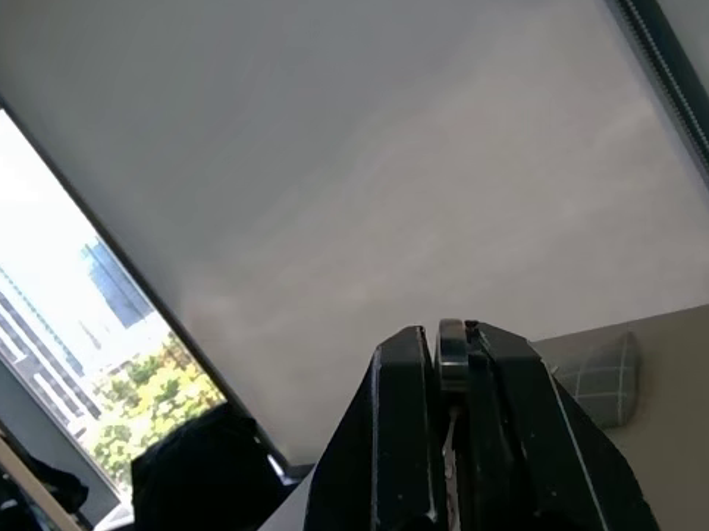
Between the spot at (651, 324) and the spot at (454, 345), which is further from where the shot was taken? the spot at (651, 324)
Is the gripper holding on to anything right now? No object can be clearly seen held in the gripper.
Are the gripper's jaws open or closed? The gripper's jaws look closed, or very nearly so.
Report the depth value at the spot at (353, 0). about 816 millimetres
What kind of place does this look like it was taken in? It looks like an indoor room with a window that shows trees and tall buildings outside.
